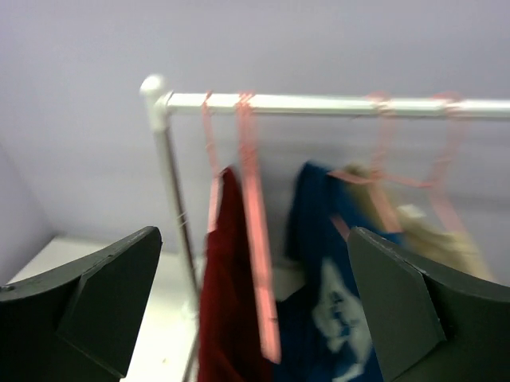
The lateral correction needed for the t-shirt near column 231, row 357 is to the left.
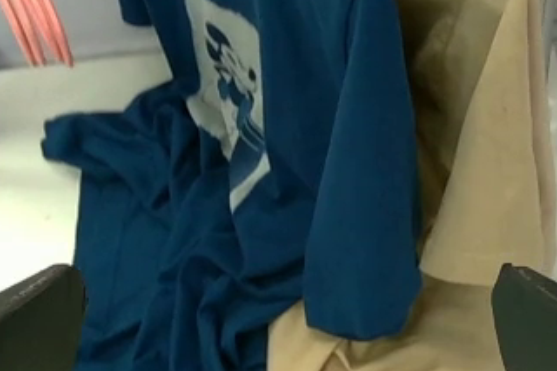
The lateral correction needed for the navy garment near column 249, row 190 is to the left.
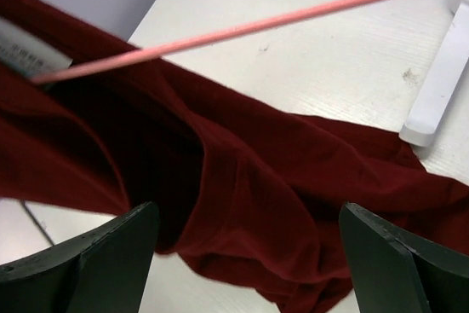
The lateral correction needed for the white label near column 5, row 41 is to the left.
